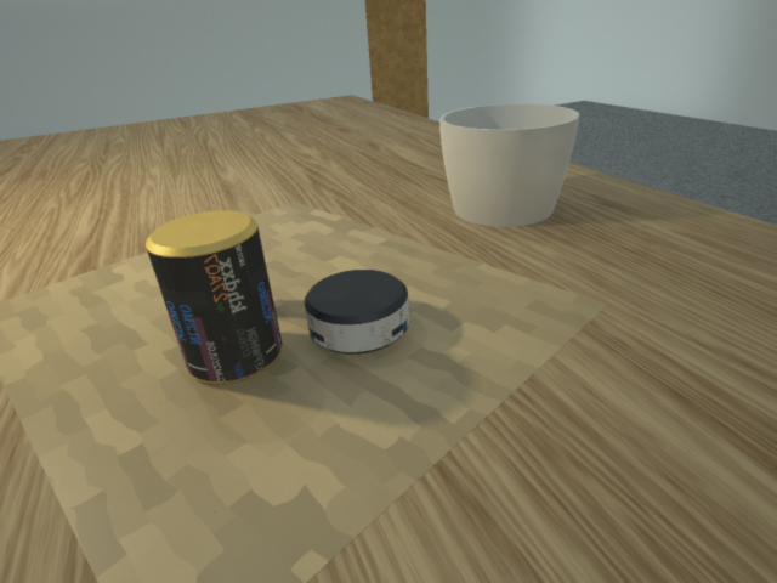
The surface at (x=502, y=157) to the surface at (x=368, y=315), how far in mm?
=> 268
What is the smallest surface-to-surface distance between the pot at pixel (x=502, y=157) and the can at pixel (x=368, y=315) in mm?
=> 197
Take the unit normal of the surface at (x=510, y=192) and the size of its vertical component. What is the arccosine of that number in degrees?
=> 80
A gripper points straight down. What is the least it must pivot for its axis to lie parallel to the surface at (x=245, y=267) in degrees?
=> 0
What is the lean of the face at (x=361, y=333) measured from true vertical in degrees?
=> 0
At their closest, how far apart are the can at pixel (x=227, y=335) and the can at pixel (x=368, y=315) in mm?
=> 23
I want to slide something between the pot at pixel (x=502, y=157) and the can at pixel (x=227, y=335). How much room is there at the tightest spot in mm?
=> 282
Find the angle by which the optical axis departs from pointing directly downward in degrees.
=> 61
